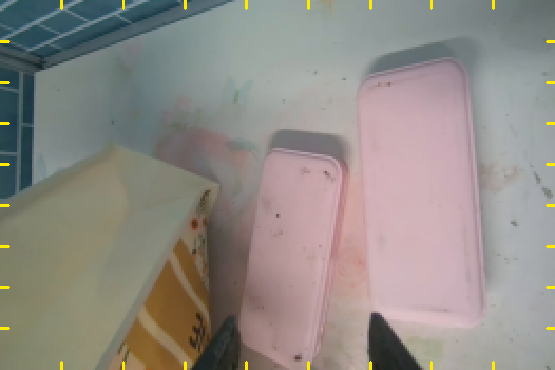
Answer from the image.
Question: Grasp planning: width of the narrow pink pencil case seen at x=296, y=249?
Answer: 0.090 m

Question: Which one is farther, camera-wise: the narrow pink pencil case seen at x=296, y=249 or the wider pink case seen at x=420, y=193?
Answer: the narrow pink pencil case

